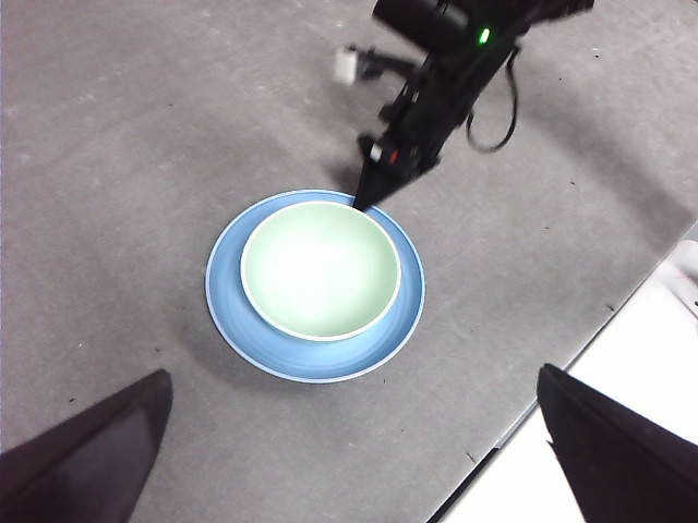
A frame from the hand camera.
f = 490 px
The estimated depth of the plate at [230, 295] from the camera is 450 millimetres.
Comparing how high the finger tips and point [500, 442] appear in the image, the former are higher.
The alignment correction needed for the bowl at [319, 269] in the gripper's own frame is 38 millimetres left and 102 millimetres down.
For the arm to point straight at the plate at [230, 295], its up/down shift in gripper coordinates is 115 millimetres down.
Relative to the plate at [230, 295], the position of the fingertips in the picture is lower.
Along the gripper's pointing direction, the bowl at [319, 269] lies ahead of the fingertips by 338 millimetres.
